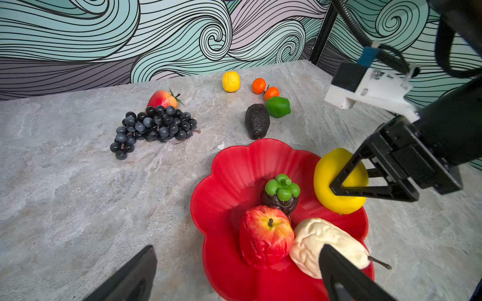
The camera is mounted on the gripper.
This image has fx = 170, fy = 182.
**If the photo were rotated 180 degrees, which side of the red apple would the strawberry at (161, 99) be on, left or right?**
Right

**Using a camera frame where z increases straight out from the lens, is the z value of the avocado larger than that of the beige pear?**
Yes

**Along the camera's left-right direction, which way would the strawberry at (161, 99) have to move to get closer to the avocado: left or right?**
Right

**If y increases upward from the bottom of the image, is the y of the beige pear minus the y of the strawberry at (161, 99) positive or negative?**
Negative

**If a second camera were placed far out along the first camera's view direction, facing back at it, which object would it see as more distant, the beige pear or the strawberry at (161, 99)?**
The beige pear

